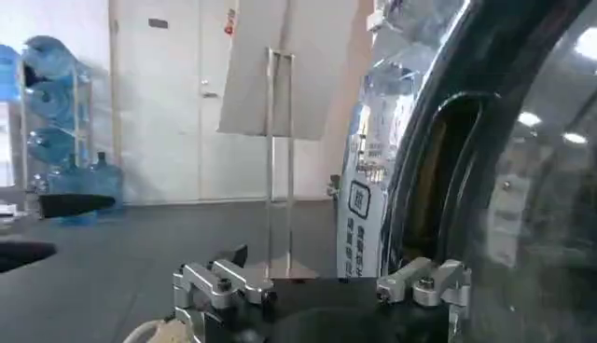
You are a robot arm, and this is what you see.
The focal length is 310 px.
How far is the spot at (31, 99) from where the picture was taken? In feet, please. Approximately 5.6 feet
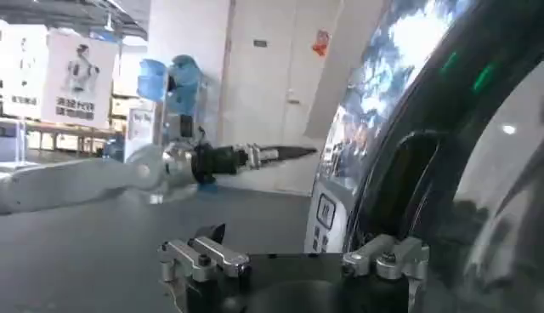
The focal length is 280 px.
How far is the spot at (152, 129) from where the picture was taken? In feet, please. Approximately 7.0 feet
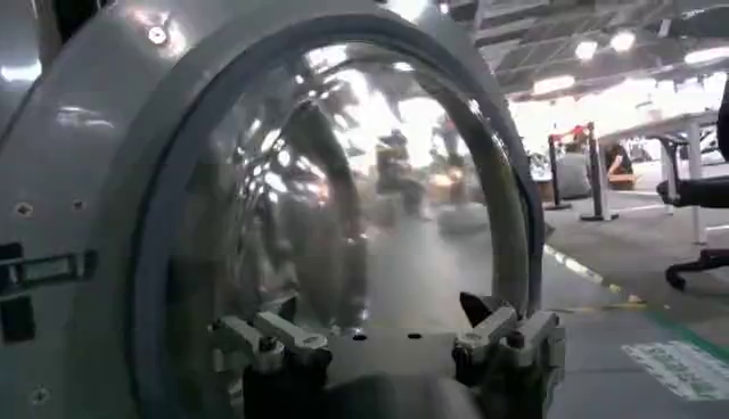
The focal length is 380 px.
How far is the spot at (694, 195) from where the picture was taken? In feet, please. Approximately 5.6 feet
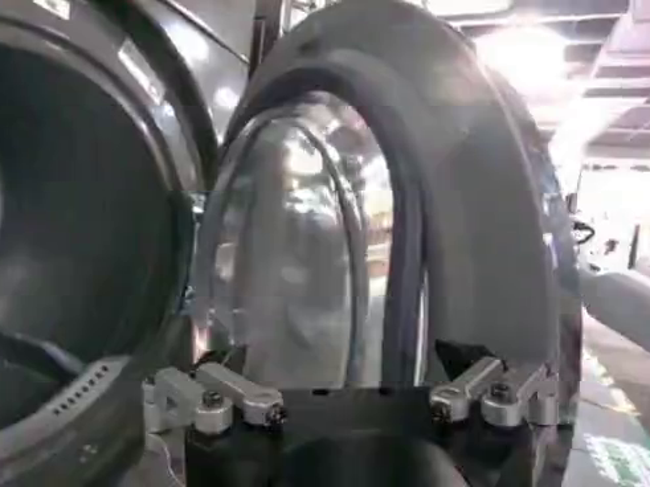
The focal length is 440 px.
How far is the spot at (147, 164) from where the picture was taken? In feet, please. Approximately 1.7 feet
